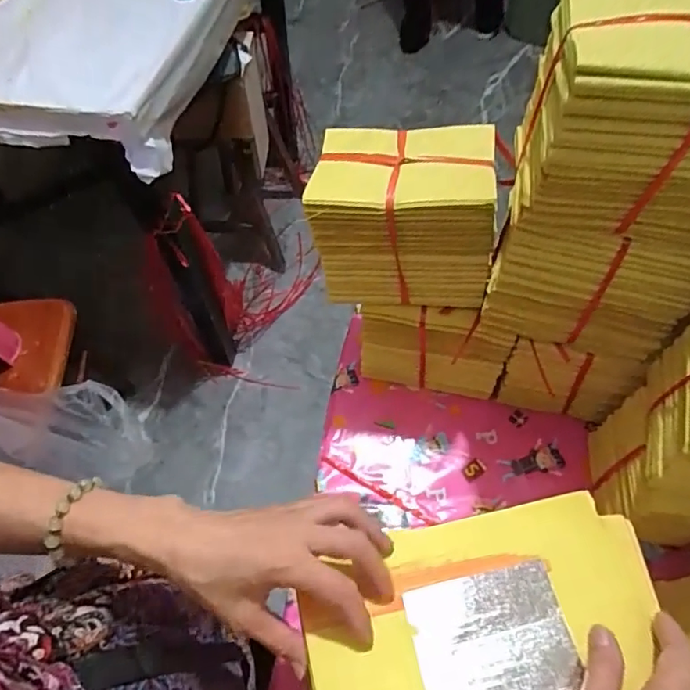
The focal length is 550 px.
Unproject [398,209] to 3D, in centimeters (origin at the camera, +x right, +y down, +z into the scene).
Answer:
(4.6, -11.6, 46.8)

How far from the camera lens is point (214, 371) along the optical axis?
61.98 inches

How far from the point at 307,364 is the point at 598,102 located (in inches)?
48.75

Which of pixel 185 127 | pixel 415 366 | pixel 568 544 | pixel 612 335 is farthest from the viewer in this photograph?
pixel 185 127

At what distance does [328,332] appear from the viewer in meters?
1.62

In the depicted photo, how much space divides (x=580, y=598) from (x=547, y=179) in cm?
29.3

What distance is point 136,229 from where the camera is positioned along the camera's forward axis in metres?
1.60

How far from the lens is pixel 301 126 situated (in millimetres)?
1870

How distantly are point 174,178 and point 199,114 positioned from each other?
0.62 meters

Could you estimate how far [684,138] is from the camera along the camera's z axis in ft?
1.14

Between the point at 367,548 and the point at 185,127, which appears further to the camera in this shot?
the point at 185,127

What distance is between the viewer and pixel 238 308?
159.4cm

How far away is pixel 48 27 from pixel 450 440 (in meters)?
1.16

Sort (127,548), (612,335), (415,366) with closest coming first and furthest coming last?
1. (127,548)
2. (612,335)
3. (415,366)

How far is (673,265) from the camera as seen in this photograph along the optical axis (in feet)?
1.43

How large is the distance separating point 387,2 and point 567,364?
2.20 metres

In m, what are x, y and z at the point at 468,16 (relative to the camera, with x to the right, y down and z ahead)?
(0.485, -1.294, 2.158)

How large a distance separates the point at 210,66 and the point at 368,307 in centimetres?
88.4

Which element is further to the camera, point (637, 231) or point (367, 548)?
point (637, 231)

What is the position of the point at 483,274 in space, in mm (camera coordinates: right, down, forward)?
(130, -66, 515)

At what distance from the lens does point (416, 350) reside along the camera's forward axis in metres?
0.62

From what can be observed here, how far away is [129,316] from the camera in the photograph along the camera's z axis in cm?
168.4

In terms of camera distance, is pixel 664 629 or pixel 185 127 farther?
pixel 185 127
